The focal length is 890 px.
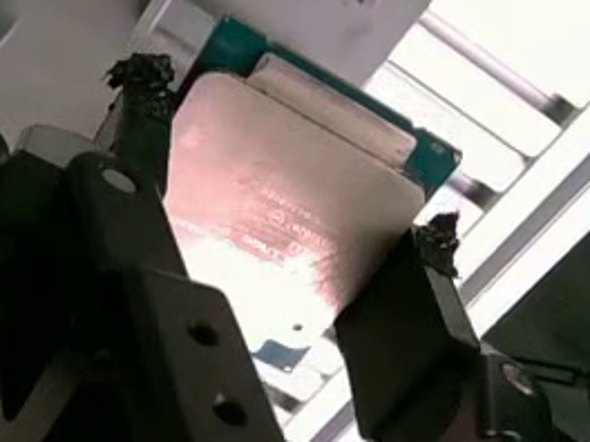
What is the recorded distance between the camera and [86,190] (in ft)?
0.337

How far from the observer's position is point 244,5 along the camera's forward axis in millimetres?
287

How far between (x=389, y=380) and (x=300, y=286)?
0.91 inches

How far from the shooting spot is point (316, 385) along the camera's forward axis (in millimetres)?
372

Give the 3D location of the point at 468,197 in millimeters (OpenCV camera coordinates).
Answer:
(63, -8, 335)

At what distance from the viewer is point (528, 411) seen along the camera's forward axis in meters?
0.114

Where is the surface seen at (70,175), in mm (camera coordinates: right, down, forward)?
(-27, -6, 107)

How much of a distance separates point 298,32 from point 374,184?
0.526ft

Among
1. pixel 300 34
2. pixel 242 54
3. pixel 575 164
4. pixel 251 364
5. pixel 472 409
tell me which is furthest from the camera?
pixel 575 164

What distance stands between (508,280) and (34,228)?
272 millimetres

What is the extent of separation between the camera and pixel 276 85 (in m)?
0.134

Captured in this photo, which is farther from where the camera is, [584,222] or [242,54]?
[584,222]

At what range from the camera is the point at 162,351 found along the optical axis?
0.262 ft

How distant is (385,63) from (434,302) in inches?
7.27

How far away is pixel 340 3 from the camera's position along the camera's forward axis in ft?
0.943

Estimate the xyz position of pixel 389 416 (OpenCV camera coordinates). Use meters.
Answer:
(0.014, 0.029, 0.135)

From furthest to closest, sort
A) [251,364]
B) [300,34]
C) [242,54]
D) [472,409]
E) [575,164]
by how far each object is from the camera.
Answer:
[575,164], [300,34], [242,54], [472,409], [251,364]

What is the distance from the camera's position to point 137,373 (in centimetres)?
8.0

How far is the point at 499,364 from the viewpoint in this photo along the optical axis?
12.3cm

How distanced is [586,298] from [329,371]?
110.5 cm

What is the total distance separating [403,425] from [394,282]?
2.5cm

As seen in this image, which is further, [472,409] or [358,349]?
[358,349]

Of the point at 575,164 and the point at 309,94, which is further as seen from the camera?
the point at 575,164
